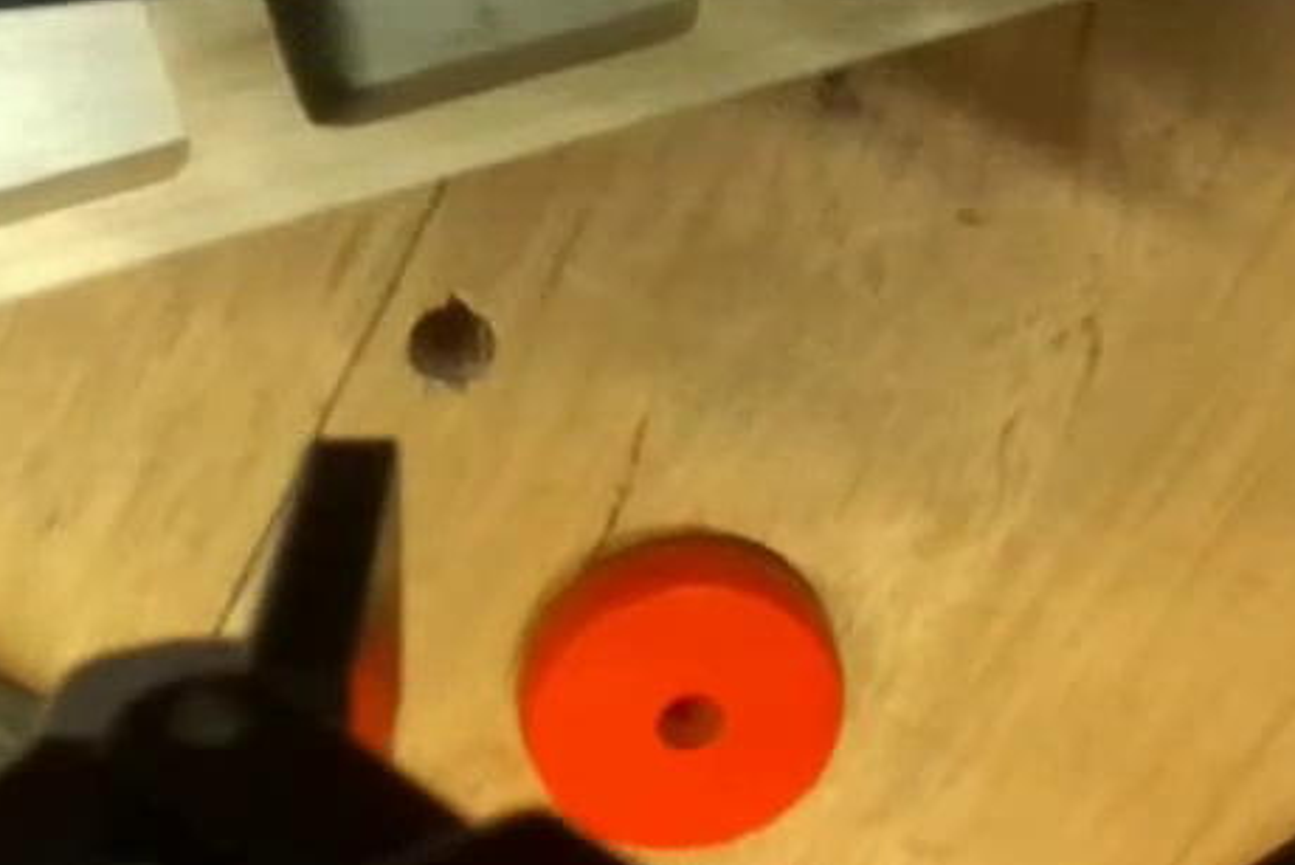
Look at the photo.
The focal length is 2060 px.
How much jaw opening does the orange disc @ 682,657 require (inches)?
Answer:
~1.4 in
